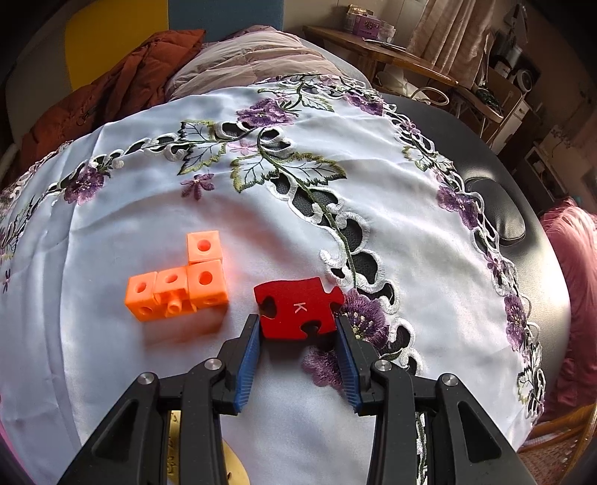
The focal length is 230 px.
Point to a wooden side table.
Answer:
(375, 48)

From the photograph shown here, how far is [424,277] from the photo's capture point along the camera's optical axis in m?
0.150

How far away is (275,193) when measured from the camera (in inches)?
6.40

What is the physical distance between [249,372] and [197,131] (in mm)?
220

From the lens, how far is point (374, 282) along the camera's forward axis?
0.144m

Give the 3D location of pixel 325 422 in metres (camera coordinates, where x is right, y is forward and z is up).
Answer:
(0.015, 0.103, -0.089)

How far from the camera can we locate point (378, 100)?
10.61 inches

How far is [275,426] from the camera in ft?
0.327

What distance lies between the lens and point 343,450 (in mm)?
95

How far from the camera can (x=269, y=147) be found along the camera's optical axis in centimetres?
18.6

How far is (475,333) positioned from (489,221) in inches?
5.82

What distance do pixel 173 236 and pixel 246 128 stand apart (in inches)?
5.08

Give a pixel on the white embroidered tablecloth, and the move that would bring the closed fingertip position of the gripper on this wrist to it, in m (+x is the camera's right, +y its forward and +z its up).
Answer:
(392,209), offset (0.077, 0.044, 0.079)

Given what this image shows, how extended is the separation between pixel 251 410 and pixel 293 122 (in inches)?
9.87

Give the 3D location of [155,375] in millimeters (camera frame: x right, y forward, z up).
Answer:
(-53, 66, -43)

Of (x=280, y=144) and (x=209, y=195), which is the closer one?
(x=209, y=195)

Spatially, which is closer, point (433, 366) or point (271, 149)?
point (433, 366)

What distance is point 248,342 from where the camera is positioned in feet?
0.309

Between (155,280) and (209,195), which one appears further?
(209,195)
